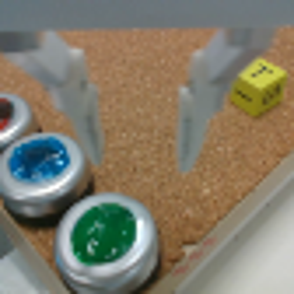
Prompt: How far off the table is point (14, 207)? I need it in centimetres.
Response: about 2.7 cm

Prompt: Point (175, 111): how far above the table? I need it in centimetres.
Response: about 0.0 cm

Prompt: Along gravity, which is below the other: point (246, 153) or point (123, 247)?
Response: point (246, 153)

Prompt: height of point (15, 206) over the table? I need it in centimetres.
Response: about 2.9 cm

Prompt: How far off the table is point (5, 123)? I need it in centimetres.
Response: about 3.8 cm

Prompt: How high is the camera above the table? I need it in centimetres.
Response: about 24.5 cm

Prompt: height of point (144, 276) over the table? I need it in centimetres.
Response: about 2.1 cm

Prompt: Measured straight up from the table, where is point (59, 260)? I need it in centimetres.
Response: about 3.0 cm

